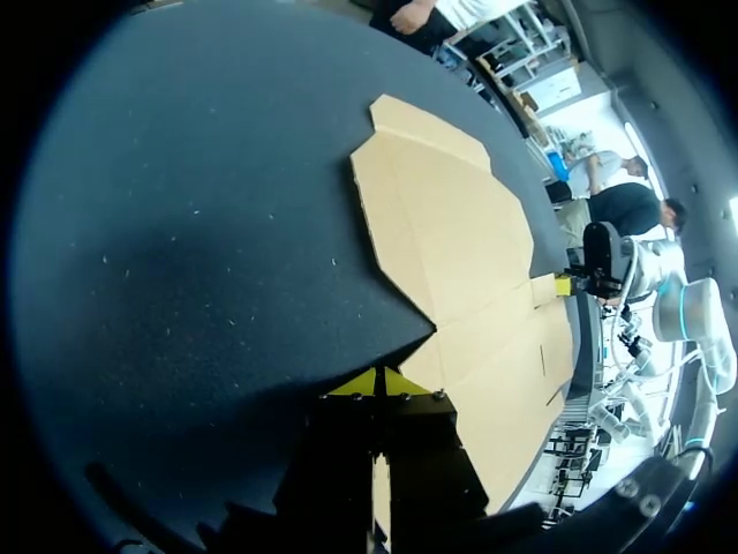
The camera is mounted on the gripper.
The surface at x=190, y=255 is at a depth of 7.2 cm.
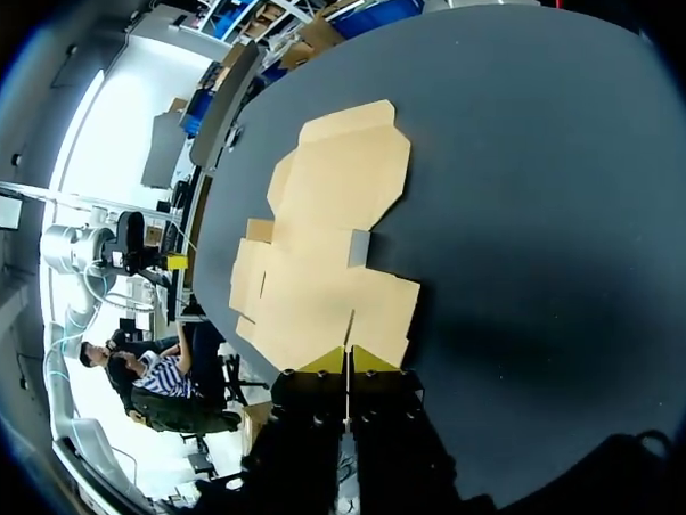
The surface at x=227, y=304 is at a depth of 47.5 cm.
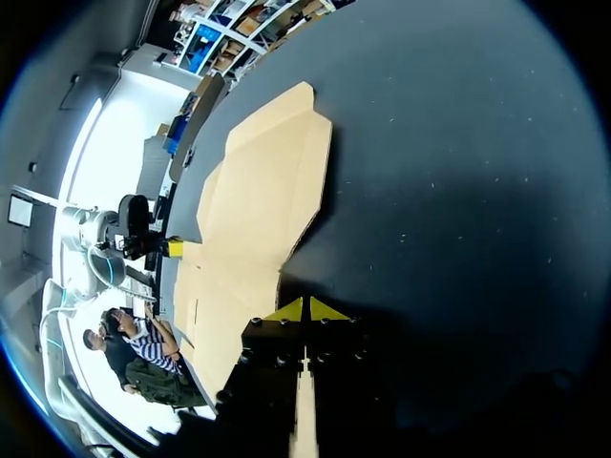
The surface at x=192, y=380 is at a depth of 109.0 cm.
